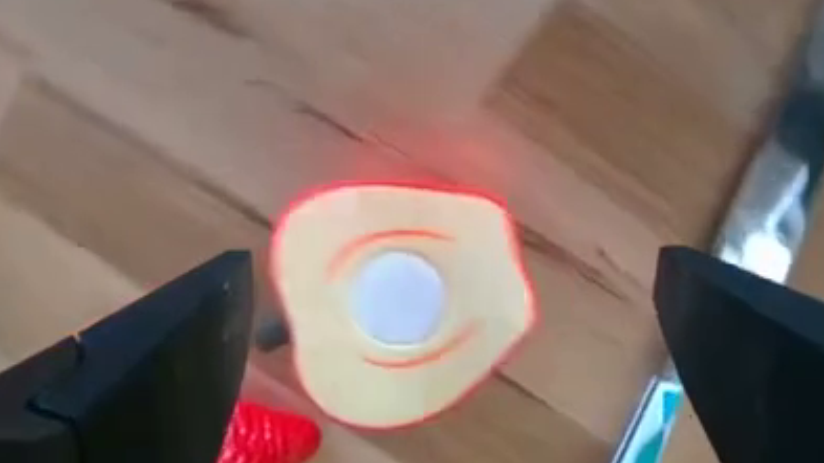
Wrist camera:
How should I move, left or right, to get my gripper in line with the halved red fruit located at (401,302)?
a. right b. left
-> b
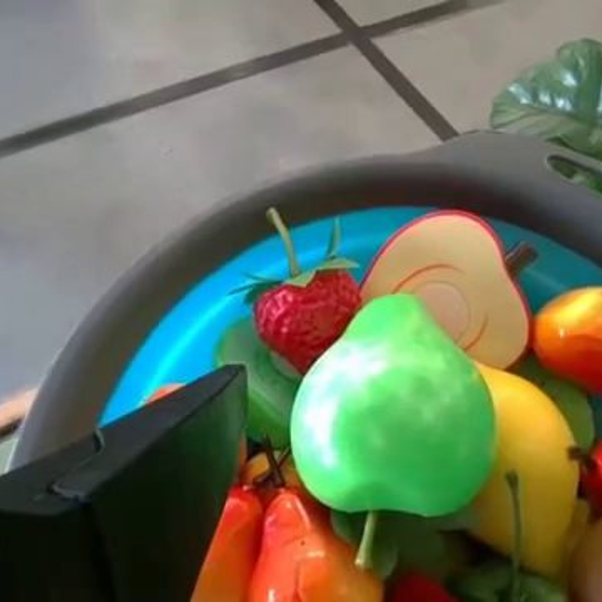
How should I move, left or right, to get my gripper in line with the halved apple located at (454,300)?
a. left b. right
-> b
